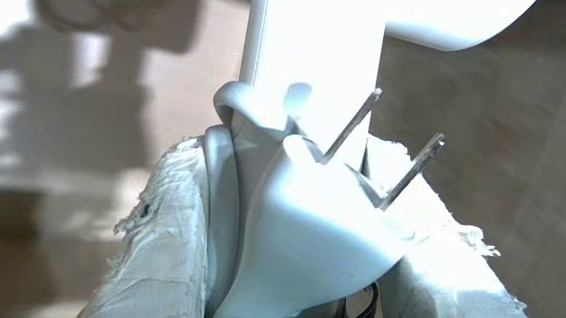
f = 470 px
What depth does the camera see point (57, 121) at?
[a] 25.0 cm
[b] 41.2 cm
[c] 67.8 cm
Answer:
b
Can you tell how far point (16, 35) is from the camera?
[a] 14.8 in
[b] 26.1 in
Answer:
a
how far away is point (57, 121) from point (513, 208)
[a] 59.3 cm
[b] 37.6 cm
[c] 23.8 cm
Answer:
b
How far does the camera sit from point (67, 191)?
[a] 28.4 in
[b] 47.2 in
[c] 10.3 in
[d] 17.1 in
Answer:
d
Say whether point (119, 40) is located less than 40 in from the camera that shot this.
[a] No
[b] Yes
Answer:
b
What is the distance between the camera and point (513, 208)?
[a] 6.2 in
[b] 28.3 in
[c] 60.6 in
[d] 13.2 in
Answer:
d
